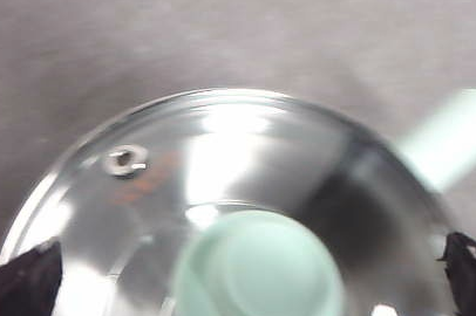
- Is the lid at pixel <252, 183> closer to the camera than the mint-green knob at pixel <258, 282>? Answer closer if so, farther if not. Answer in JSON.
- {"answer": "farther"}
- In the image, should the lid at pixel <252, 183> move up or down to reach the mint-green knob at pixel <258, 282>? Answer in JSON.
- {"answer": "down"}
